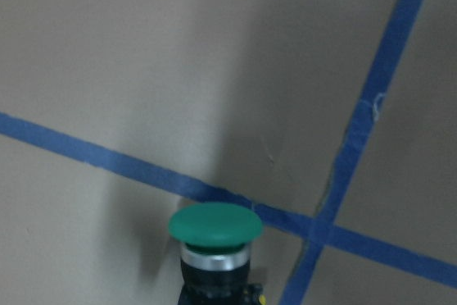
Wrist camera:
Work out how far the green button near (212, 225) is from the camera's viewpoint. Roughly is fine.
about 6 inches
